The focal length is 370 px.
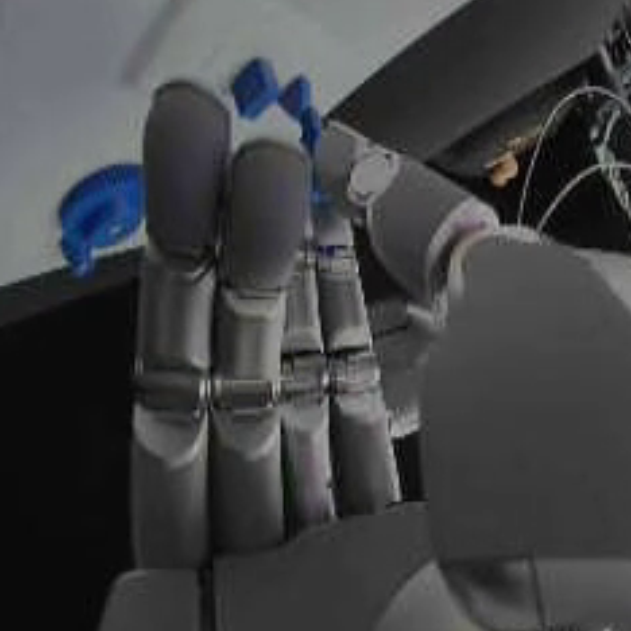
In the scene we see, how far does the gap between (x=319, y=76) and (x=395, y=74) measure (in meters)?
0.091

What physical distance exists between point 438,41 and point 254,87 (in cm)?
17.3

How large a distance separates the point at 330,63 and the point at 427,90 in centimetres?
17.3

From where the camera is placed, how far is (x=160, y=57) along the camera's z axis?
0.140m

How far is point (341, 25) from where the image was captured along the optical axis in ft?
0.587

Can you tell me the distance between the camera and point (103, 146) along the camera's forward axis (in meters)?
0.171

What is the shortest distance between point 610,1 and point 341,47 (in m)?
0.356

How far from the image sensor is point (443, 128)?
0.495 m

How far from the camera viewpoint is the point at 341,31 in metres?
0.184

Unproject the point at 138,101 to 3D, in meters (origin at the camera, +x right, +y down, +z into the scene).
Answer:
(-0.089, -0.081, 0.157)

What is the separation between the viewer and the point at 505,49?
307 millimetres

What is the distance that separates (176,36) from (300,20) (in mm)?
64

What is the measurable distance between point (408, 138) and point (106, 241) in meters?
0.399

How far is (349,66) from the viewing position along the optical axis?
0.225m

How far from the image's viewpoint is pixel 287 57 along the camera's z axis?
18.7 centimetres

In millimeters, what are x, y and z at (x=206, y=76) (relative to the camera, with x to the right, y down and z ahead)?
(-59, -95, 167)

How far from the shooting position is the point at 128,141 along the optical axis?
0.180m

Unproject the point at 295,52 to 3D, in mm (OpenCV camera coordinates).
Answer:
(-16, -118, 186)
